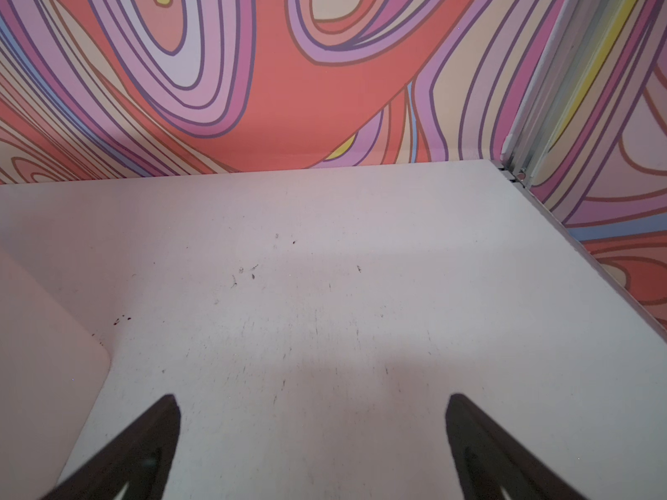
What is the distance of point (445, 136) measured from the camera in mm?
412

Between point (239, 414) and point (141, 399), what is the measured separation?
6.9 centimetres

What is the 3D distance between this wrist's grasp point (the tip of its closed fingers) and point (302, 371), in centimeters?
10.3

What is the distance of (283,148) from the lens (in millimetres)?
408

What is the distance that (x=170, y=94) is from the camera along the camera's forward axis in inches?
14.05

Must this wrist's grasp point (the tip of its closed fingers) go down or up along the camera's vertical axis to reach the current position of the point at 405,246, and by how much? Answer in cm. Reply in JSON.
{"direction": "up", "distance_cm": 5.4}

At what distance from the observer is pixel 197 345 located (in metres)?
0.205

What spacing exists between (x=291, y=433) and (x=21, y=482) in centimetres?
13.3

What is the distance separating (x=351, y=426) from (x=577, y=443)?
0.126 meters

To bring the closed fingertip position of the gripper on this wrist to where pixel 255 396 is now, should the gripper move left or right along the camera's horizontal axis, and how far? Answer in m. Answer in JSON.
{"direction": "left", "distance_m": 0.046}

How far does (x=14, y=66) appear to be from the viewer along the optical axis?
12.80 inches

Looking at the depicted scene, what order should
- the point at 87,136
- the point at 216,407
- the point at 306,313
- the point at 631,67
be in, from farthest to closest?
1. the point at 87,136
2. the point at 631,67
3. the point at 306,313
4. the point at 216,407

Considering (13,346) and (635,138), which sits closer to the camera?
(13,346)

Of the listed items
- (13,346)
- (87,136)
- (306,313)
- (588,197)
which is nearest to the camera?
(13,346)

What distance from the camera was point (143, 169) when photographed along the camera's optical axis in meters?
0.415

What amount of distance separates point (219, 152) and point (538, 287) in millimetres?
412

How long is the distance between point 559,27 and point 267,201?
38.4 centimetres

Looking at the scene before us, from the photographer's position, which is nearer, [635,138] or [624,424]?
[624,424]

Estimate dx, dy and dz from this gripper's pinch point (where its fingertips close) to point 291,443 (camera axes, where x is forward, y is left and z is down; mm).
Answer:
(68, 19, 55)

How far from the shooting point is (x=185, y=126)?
0.382 metres

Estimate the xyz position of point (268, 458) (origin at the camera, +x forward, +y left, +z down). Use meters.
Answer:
(0.158, 0.038, 0.111)

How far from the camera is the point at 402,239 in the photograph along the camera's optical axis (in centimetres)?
28.8

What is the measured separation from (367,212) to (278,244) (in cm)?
10.7

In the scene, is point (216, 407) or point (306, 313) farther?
point (306, 313)

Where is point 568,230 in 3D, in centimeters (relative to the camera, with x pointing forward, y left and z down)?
(36.6, -28.8, -2.2)

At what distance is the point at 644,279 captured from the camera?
28.9 centimetres

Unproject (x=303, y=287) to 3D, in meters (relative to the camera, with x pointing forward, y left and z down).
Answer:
(0.244, 0.027, 0.030)
